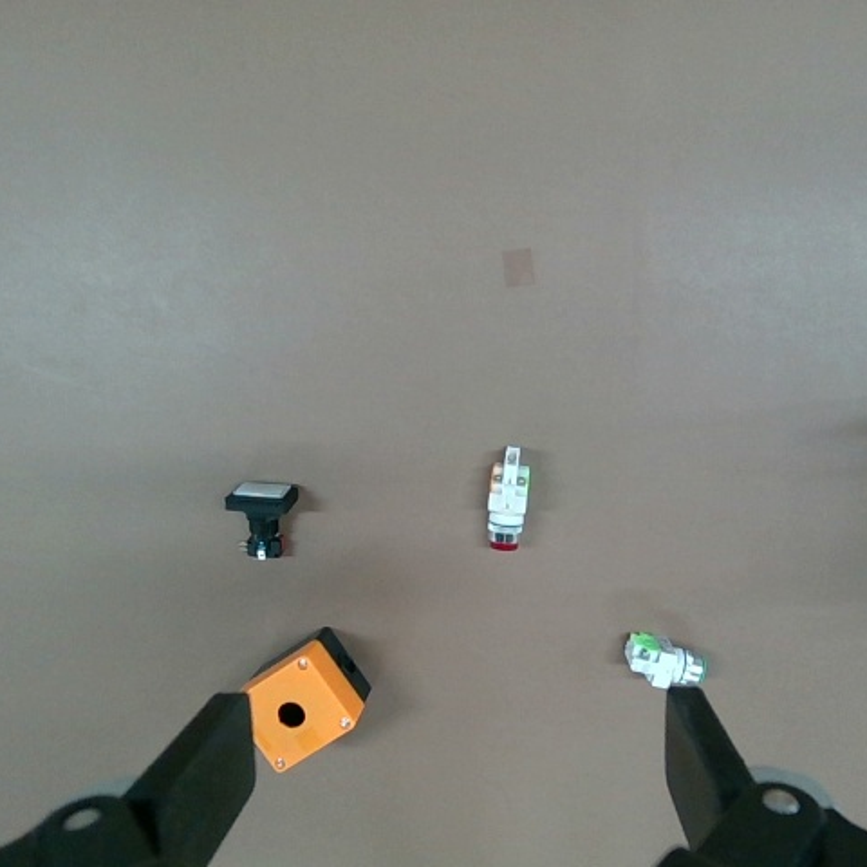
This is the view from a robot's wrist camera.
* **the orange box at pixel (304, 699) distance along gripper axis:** 36.8 cm
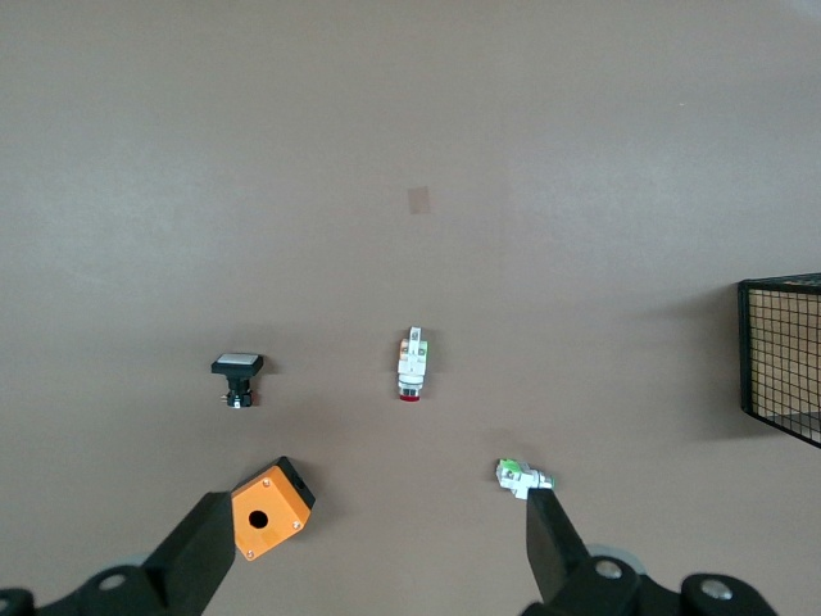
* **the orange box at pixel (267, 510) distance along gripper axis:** 36.5 cm
